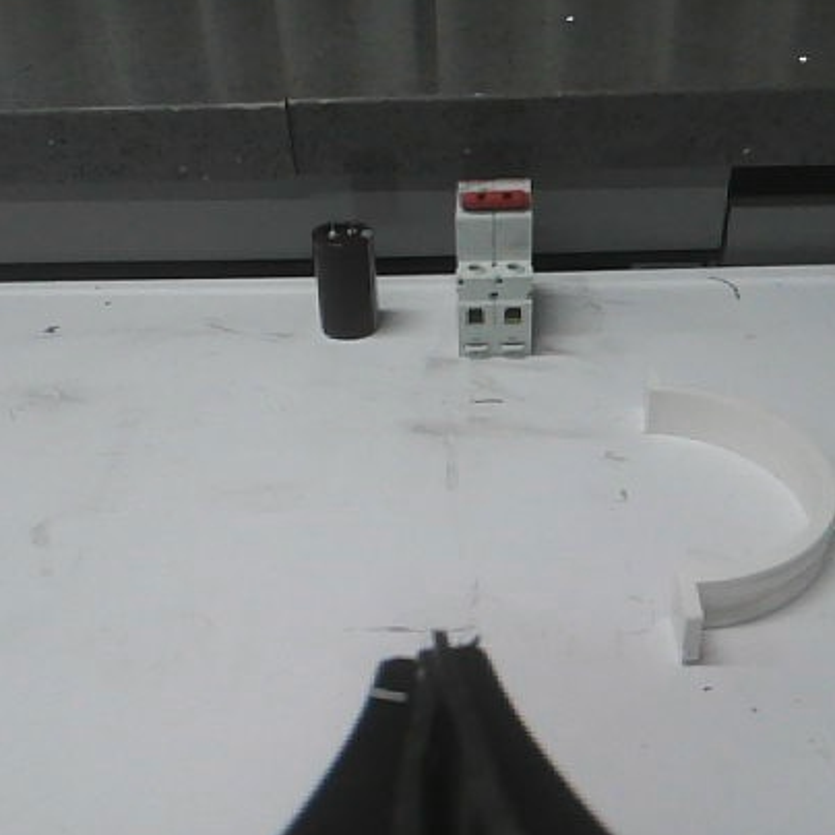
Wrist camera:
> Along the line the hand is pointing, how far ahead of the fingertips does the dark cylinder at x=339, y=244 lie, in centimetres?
Only counting the approach direction, the dark cylinder at x=339, y=244 is forward of the fingertip plane by 39.3 cm.
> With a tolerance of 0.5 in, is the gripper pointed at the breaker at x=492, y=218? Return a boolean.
False
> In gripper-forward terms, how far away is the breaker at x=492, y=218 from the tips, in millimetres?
To be level with the breaker at x=492, y=218, the gripper must still advance 374 mm.
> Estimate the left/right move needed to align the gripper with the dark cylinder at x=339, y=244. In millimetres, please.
Measured left/right from the fingertips, the dark cylinder at x=339, y=244 sits 44 mm left.
